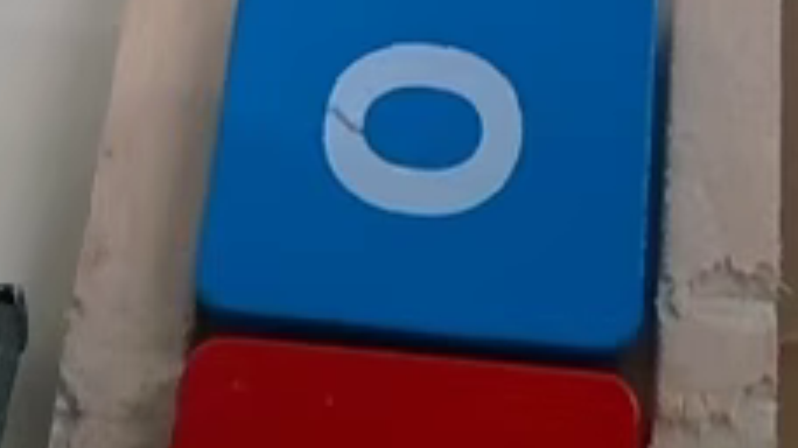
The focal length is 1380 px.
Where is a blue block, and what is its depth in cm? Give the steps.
Pixel: (435, 159)
Endpoints: (222, 122), (651, 155)
Apparent size = √((651 − 222)² + (155 − 122)²) = 430 px
True size ≈ 3.0 cm
Depth = focal length × true size ÷ apparent size = 1380 × 3.0 ÷ 430 = 9.6 cm
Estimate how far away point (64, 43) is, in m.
0.119
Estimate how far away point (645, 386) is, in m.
0.095
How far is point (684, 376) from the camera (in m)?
0.095
